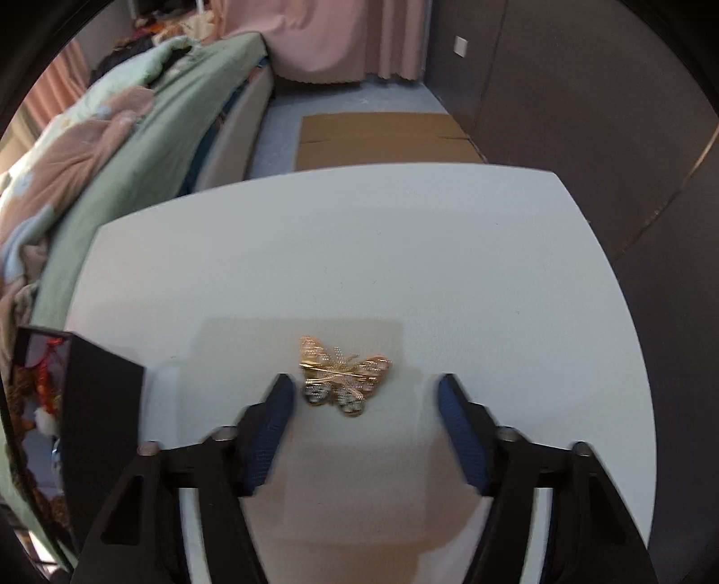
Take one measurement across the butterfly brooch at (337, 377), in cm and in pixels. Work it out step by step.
Actual span ~ 3.3 cm
Edges: (301, 368), (375, 388)
Span in the image = sqrt((375 - 301)**2 + (388 - 368)**2) = 77 px
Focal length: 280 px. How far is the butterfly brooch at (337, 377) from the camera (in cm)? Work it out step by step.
Depth = focal length * actual span / span in the image = 280 * 3.3 / 77 = 12.0 cm
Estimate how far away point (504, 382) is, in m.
0.117
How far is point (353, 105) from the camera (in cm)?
97.9
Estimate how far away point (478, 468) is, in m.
0.067
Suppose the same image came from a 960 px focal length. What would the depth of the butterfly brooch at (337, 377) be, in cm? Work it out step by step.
Depth = focal length * actual span / span in the image = 960 * 3.3 / 77 = 41.1 cm
